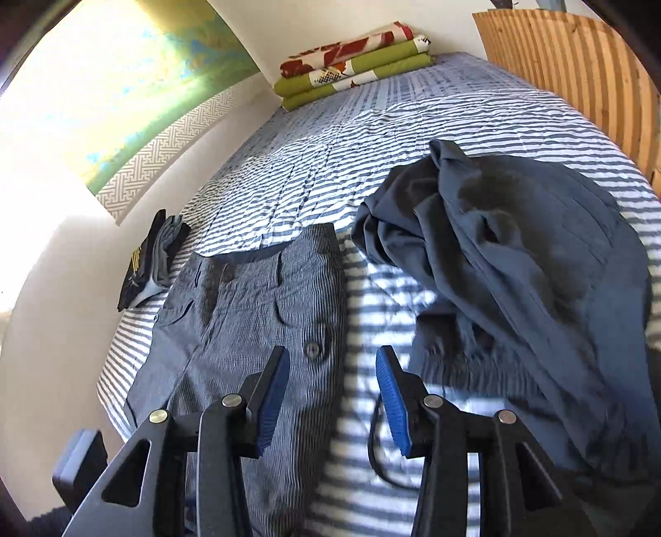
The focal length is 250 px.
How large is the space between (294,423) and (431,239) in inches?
7.74

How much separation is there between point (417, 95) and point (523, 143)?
1.587 feet

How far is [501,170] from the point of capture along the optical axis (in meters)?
0.243

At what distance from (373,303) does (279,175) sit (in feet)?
1.590

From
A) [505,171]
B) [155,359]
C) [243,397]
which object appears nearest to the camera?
[243,397]

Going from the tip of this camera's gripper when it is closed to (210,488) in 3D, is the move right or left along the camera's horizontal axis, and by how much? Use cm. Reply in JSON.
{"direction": "left", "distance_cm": 2.8}

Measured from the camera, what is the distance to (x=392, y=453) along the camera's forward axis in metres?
0.169

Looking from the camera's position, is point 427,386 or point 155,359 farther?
point 155,359

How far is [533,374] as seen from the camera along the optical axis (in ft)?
0.424

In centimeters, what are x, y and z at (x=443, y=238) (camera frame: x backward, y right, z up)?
(-20.0, 9.5, 4.0)

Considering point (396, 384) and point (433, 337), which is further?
point (433, 337)

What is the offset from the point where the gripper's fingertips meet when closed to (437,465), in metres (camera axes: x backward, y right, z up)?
(0.083, 0.024, -0.007)

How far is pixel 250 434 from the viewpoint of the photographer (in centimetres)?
6.3

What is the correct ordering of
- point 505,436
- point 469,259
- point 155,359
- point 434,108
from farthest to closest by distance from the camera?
point 434,108 > point 155,359 > point 469,259 > point 505,436

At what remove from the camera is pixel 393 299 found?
0.830 ft

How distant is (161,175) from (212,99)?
1.906 ft

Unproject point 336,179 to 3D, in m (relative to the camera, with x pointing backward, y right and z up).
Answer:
(-0.442, 0.009, 0.196)

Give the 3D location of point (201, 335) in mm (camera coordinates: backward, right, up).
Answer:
(-343, -195, -75)

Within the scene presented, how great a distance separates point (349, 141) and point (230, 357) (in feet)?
1.692

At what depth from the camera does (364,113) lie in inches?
23.69

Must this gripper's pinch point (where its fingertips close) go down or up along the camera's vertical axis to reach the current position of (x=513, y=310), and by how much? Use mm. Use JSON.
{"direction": "up", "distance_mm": 20}

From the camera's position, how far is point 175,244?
2.129 feet

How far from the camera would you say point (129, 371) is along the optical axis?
1.513ft

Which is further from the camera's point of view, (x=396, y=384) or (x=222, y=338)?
(x=222, y=338)

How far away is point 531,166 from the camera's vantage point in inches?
8.49

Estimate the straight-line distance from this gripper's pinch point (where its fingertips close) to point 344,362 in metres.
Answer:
0.118

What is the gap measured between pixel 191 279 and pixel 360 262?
0.349m
